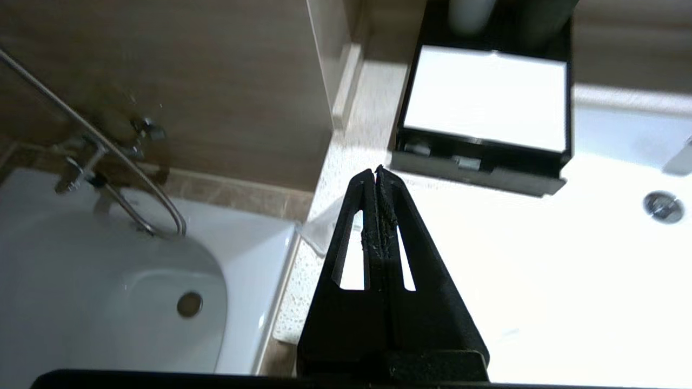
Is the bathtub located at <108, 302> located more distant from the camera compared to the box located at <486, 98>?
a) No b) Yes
b)
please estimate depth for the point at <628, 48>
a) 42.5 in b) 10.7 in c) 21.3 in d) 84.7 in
c)
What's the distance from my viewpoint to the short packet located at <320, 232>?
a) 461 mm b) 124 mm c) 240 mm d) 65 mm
a)
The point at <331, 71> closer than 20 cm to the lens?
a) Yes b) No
b)
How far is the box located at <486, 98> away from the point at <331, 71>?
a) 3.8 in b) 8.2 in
b)
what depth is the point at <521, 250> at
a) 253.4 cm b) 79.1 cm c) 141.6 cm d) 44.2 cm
d)
